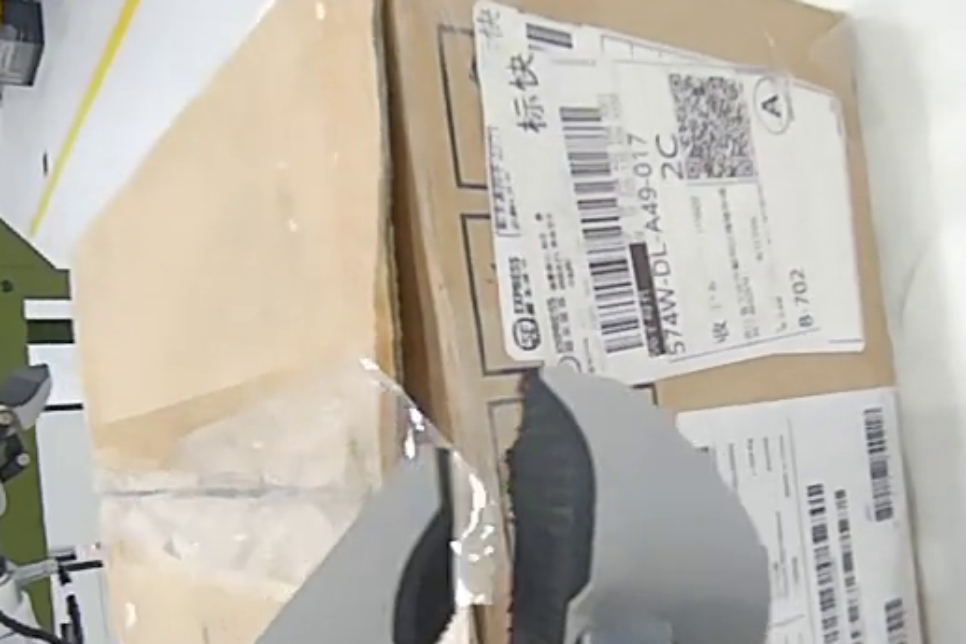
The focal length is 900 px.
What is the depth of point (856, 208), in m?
0.262
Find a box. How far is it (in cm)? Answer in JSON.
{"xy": [333, 215], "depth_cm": 19.6}
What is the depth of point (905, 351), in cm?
26.4
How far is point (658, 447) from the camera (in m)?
0.108
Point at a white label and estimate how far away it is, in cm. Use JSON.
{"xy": [673, 200], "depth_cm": 22.0}
